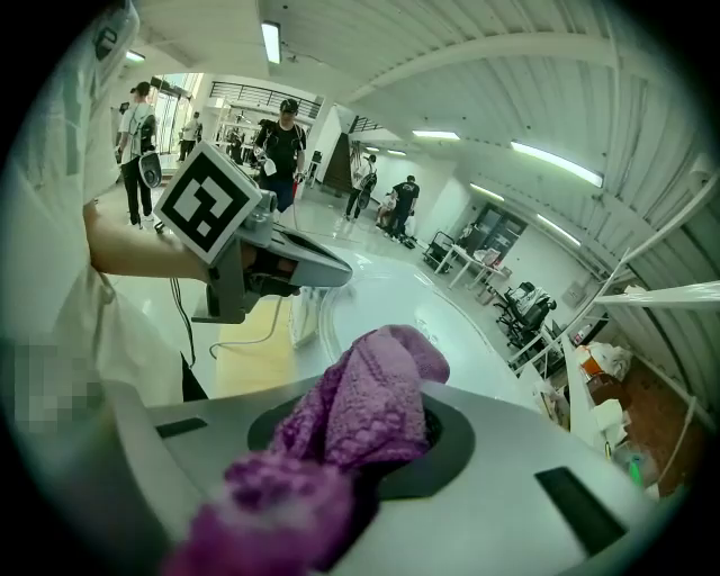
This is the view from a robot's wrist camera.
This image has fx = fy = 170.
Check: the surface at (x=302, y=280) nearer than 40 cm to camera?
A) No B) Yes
B)
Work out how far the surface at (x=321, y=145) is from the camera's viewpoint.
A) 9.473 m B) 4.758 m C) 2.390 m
B)
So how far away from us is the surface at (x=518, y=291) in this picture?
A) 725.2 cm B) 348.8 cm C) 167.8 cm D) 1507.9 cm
B)
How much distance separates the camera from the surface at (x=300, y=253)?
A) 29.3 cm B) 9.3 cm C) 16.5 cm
C)
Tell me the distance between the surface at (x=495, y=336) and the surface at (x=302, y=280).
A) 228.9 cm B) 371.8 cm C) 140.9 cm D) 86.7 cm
B)
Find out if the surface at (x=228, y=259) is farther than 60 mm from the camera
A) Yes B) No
A)
